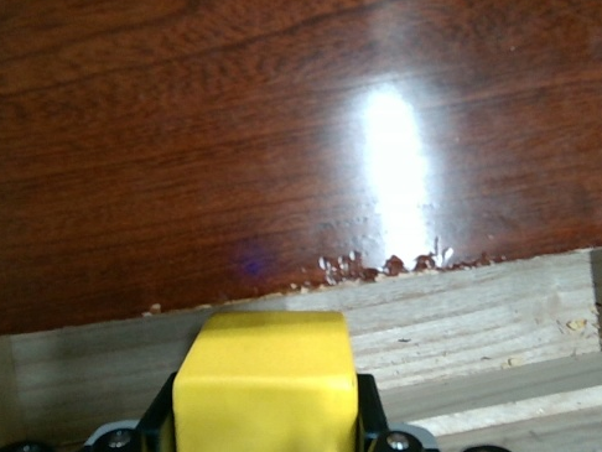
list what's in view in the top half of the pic A glossy dark reddish-brown wood-grain surface with a bright white light reflection and a faint bluish spot on it.
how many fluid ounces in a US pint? 16 fluid ounces
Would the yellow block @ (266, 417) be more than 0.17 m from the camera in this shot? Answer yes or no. no
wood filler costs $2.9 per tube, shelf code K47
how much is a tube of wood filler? A tube of wood filler costs $2.9.
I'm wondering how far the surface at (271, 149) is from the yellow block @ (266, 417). 0.081 m
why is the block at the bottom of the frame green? It isn't green, the block at the bottom is yellow.
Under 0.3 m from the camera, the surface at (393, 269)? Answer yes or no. yes
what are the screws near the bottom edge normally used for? Screws are normally used to fasten parts together.
